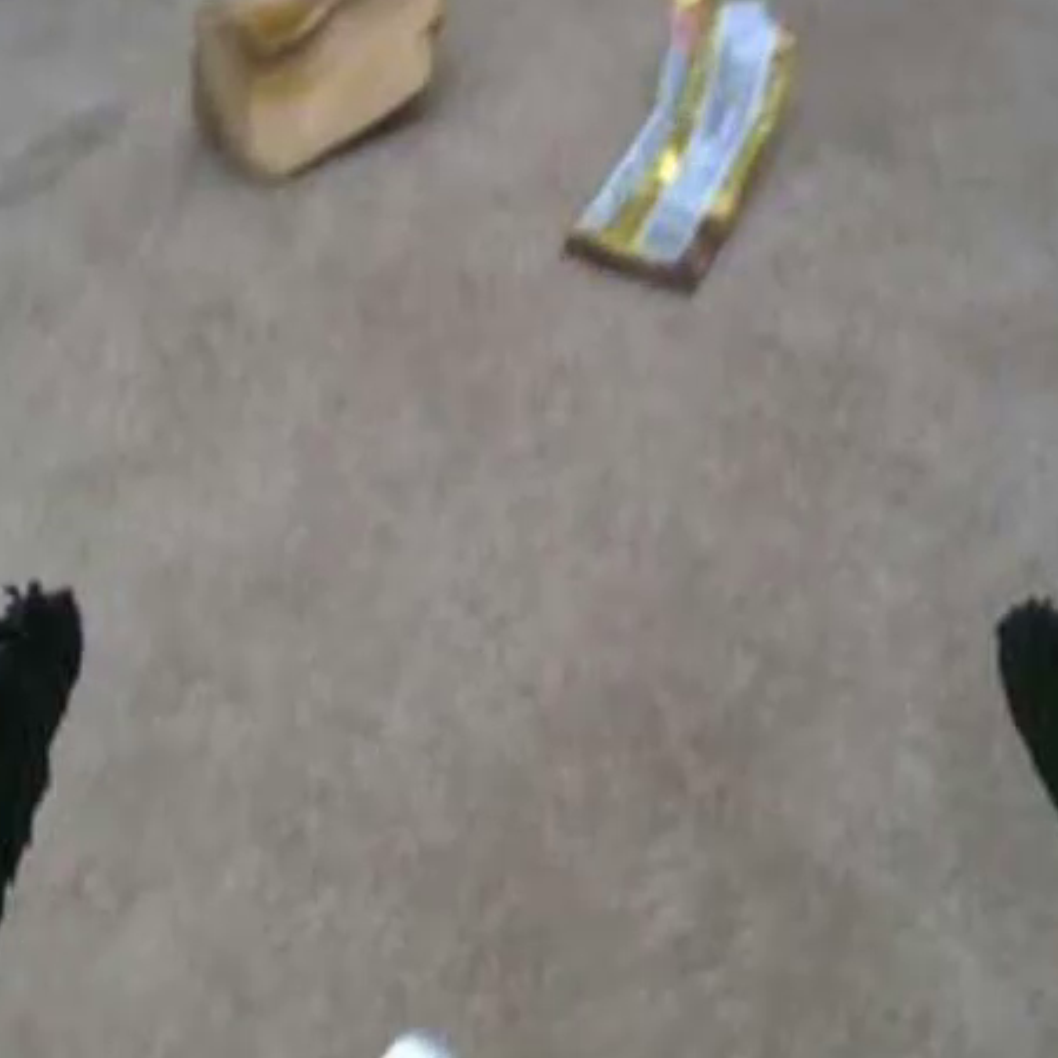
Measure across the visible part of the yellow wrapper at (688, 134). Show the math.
Real size: about 6.9 cm
Opposite edges: (647, 117), (757, 163)
Size in pixels = sqrt((757 - 647)^2 + (163 - 117)^2) = 119 px
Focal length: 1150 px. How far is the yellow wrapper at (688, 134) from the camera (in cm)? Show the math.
Distance from the camera = focal length * real size / size in pixels = 1150 * 6.9 / 119 = 66.7 cm
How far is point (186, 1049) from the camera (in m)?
0.352
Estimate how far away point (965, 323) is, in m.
0.570
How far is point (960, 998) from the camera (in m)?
0.352
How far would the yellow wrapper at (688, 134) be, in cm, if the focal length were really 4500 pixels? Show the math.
Distance from the camera = focal length * real size / size in pixels = 4500 * 6.9 / 119 = 260.9 cm
